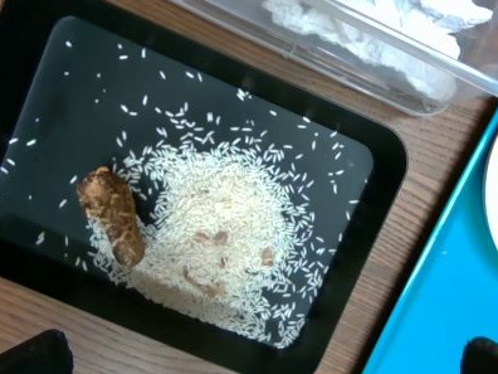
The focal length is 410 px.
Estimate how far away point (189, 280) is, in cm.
29.7
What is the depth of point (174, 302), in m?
0.299
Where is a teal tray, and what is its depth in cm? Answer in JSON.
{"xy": [465, 301], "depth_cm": 30.9}
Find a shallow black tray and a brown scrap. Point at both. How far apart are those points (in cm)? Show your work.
Shallow black tray: pixel (42, 1), depth ≈ 26.0 cm
Brown scrap: pixel (103, 189), depth ≈ 26.9 cm
Difference across the image ≈ 12.5 cm
Depth difference = 26.9 - 26.0 = 0.9 cm
Straight-line distance = sqrt(difference across the image^2 + depth difference^2) = sqrt(12.5^2 + 0.9^2) = 12.5 cm
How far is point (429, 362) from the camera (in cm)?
31.3
